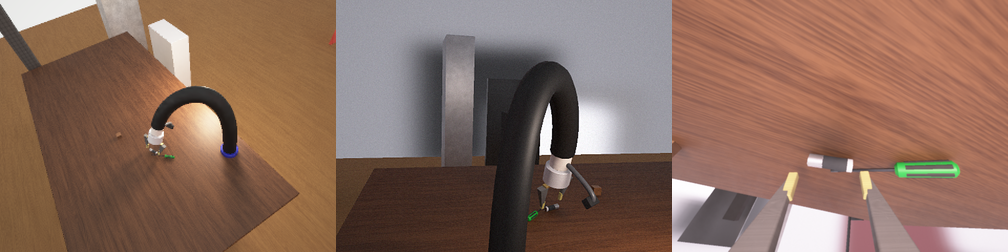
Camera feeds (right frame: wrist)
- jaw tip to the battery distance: 13 mm.
